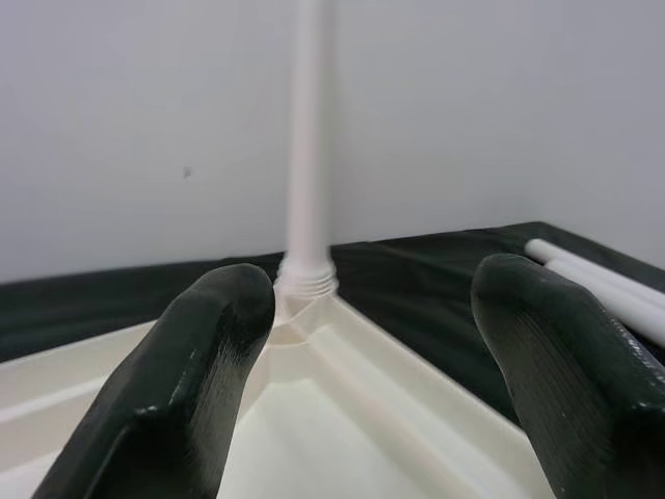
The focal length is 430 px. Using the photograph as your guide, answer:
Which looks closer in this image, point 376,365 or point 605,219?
point 376,365

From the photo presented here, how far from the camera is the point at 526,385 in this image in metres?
0.077

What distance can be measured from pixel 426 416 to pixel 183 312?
0.275 metres

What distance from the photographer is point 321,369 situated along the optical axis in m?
0.347

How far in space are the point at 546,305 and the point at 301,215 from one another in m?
0.319

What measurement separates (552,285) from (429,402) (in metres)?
0.257

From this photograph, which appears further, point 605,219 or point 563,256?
point 605,219

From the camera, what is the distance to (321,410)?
32.2cm

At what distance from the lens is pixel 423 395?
314mm

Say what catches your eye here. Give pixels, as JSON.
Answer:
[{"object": "upright leg", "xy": [310, 156]}]

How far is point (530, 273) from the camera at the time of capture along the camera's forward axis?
8.2 cm

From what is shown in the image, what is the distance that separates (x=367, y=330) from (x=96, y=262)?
280 millimetres

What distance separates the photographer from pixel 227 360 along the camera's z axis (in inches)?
2.74

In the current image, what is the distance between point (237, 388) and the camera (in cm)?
8.0

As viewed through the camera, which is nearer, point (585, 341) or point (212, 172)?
point (585, 341)

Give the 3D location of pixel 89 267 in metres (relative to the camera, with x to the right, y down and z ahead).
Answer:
(-0.248, 0.013, 0.419)

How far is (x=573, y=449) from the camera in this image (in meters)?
0.064

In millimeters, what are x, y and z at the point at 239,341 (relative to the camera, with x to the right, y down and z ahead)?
(-18, 16, 77)
